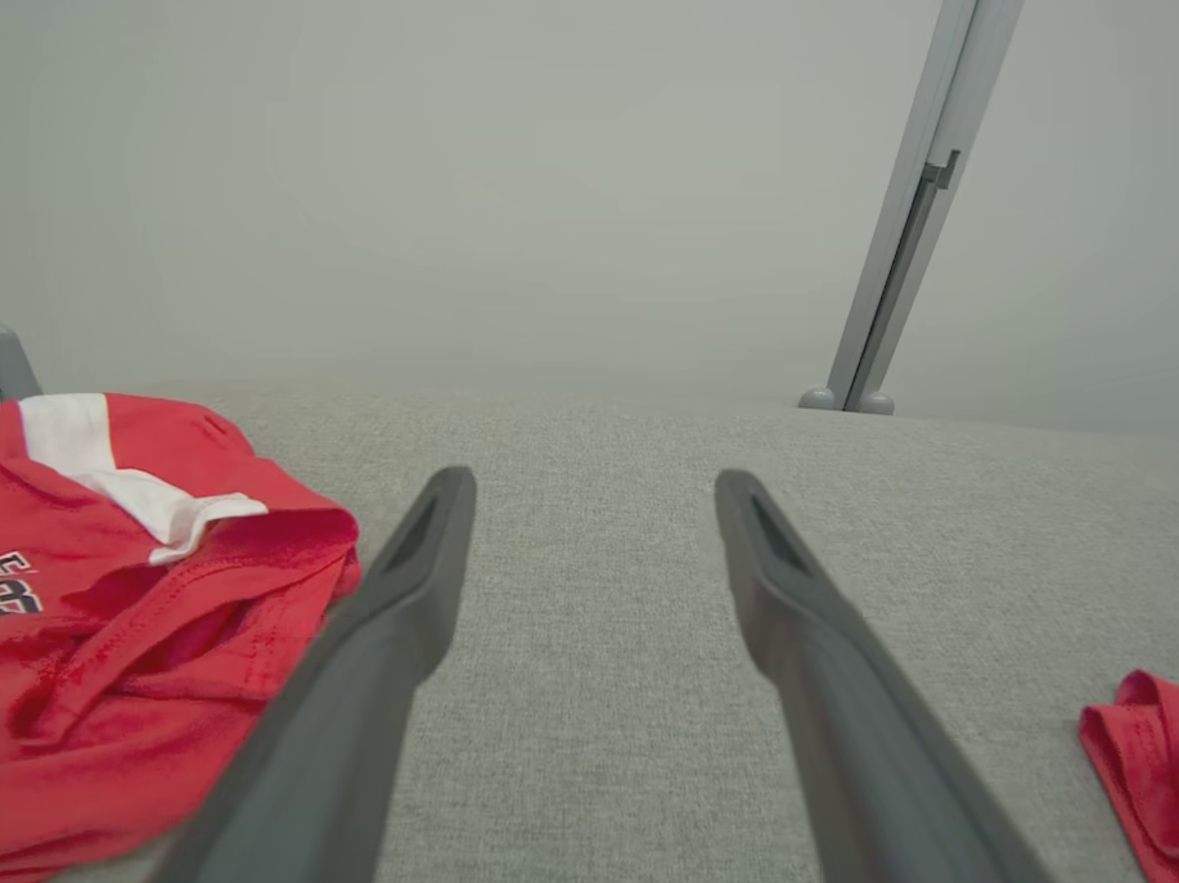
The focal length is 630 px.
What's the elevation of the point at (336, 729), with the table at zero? 0.132 metres
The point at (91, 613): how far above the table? 0.026 metres
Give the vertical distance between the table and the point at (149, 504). 0.026 metres
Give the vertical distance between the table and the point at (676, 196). 0.078 metres
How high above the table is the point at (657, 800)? 0.000 metres
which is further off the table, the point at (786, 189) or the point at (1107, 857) the point at (786, 189)
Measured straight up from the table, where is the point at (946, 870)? 0.135 metres
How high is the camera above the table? 0.191 metres
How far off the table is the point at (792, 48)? 0.210 metres
